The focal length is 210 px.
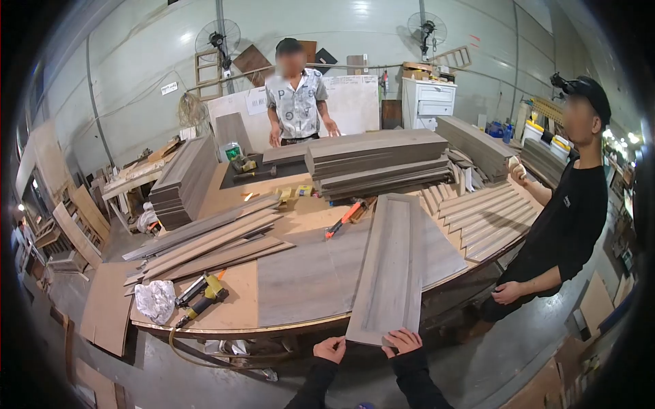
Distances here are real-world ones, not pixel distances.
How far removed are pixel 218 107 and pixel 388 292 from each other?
2767 millimetres

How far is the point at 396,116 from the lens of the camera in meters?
2.786

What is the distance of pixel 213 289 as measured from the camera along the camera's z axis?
0.566 meters

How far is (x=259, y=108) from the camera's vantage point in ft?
7.749

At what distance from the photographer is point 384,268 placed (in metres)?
0.646

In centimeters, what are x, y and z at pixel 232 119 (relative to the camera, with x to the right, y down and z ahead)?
(-125.9, -102.6, 236.8)

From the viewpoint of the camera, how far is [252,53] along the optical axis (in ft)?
6.412

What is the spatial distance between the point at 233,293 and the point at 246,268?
4.35 inches

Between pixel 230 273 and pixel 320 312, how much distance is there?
0.348 metres

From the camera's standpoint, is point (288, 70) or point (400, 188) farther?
point (288, 70)

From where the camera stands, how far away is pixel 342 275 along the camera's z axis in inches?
25.68

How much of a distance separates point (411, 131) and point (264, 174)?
0.835 m

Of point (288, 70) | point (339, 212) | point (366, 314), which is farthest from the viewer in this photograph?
point (288, 70)

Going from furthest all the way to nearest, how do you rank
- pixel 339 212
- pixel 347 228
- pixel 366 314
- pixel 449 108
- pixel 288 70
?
pixel 449 108
pixel 288 70
pixel 339 212
pixel 347 228
pixel 366 314

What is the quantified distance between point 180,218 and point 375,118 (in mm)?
2653

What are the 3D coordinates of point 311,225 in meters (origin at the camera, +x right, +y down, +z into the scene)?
(-0.074, 0.105, 0.833)

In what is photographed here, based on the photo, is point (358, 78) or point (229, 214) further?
point (358, 78)

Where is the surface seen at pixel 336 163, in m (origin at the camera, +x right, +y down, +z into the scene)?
(0.028, -0.141, 0.817)

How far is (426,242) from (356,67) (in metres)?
2.468

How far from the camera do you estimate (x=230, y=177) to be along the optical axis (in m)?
1.172

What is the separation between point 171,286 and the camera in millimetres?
548

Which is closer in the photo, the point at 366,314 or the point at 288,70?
the point at 366,314

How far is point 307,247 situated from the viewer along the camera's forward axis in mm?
744
